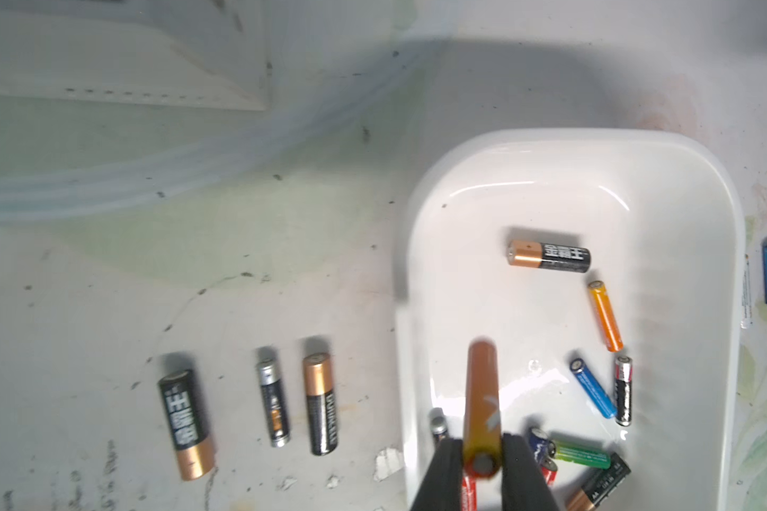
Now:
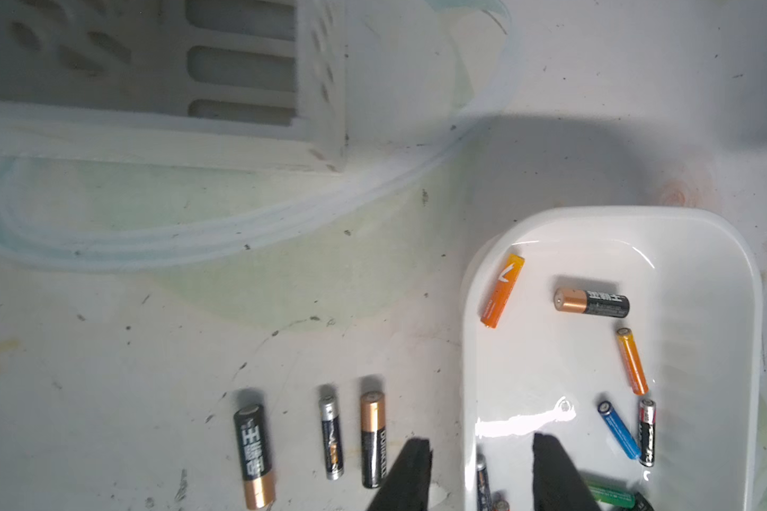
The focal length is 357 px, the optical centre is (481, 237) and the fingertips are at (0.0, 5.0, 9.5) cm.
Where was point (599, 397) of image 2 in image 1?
[571, 354]
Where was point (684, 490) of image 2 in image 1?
[662, 450]
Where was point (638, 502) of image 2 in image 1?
[614, 462]
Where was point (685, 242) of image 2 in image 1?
[660, 176]
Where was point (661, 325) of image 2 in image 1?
[637, 277]
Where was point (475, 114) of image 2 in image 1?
[421, 37]
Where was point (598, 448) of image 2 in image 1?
[571, 408]
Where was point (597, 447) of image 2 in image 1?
[570, 407]
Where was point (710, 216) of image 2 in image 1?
[686, 141]
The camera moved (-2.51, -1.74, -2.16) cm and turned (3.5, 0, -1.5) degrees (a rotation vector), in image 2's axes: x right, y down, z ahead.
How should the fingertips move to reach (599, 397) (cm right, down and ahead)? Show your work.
Same point in image 1: (571, 354)
Lens distortion: small
With the camera's turn undone = (571, 354) rotated by (-3.5, 0, 1.5) degrees = (570, 381)
Parallax in x = 570 - 599 = -29 px
Pixels from centre = 570 - 481 = 89 px
Depth = (focal length · move right - pixels from centre · move ahead) / parallax = (357 · (-2.51) - 89 · (-2.16)) / (-29) = (-896.07 - (-192.24)) / (-29) = -703.83 / (-29) = 24.3 cm
Right of the camera ≈ 8.1 cm
Down from the camera ≈ 10.1 cm
Offset = (right, down, depth) - fingertips = (8.1, 10.1, 24.3) - (0.0, 5.0, 9.5) = (8.1, 5.1, 14.8) cm
Between the fingers? no
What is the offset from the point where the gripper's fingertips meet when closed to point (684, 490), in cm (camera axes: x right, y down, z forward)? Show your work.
Same point in image 1: (662, 450)
Lens distortion: small
With the camera's turn undone = (662, 450) rotated by (-3.5, 0, 1.5) degrees = (663, 486)
Parallax in x = 663 - 684 = -21 px
Pixels from centre = 663 - 481 = 182 px
Depth = (focal length · move right - pixels from centre · move ahead) / parallax = (357 · (-2.51) - 182 · (-2.16)) / (-21) = (-896.07 - (-393.12)) / (-21) = -502.95 / (-21) = 23.9 cm
Right of the camera ≈ 13.6 cm
Down from the camera ≈ 15.8 cm
Offset = (right, down, depth) - fingertips = (13.6, 15.8, 23.9) - (0.0, 5.0, 9.5) = (13.6, 10.8, 14.4) cm
Between the fingers? no
